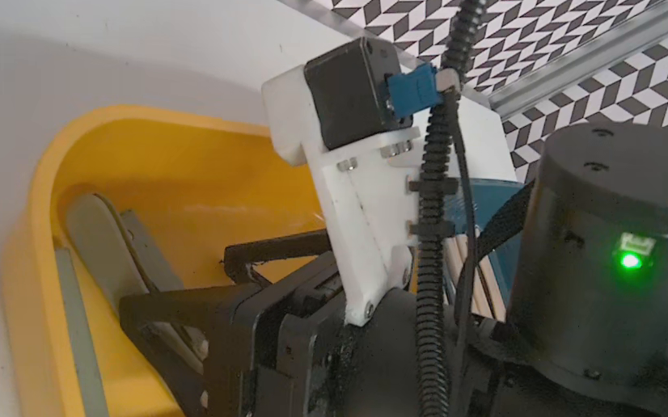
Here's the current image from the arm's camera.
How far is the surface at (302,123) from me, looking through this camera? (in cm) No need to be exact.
20 centimeters.
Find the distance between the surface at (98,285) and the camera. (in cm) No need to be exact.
25 centimeters.
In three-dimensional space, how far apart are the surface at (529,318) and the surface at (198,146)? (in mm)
160 millimeters.
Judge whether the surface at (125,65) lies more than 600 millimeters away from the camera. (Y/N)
N.
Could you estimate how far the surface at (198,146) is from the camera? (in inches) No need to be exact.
10 inches.
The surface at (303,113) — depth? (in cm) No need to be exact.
20 centimeters.
